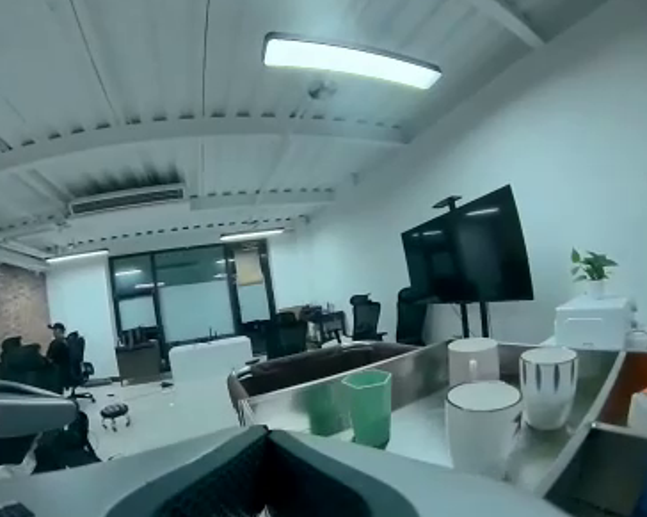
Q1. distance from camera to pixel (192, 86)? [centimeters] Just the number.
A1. 167.7

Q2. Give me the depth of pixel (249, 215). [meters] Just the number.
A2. 4.317

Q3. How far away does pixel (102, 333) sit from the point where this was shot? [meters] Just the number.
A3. 3.149

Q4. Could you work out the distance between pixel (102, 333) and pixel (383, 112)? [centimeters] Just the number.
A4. 476.1

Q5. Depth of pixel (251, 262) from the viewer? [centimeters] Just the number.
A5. 431.0

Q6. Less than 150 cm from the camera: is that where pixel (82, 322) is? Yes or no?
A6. No.

